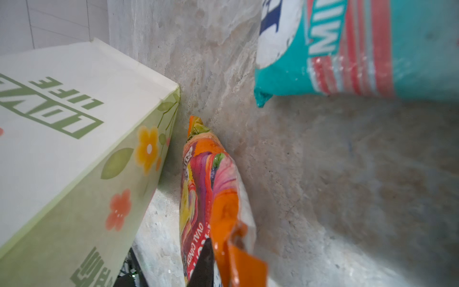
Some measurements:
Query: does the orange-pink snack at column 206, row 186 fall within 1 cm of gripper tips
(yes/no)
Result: no
